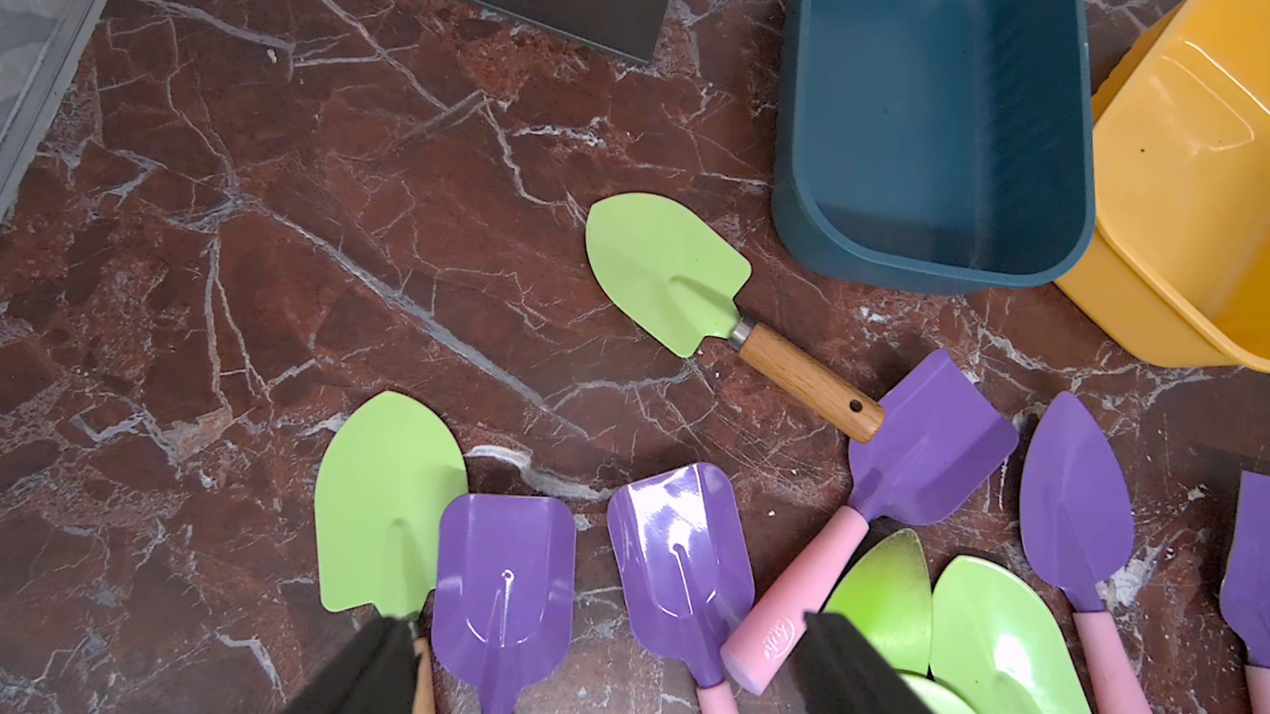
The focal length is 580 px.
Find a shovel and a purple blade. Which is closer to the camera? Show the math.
Shovel: at (946, 439), depth ≈ 33.3 cm
Purple blade: at (506, 537), depth ≈ 28.8 cm
Comparison: 28.8 < 33.3
Answer: purple blade
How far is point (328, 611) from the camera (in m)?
0.281
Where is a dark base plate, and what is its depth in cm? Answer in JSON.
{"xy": [599, 3], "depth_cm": 37.3}
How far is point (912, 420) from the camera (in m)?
0.333
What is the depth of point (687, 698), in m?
0.300
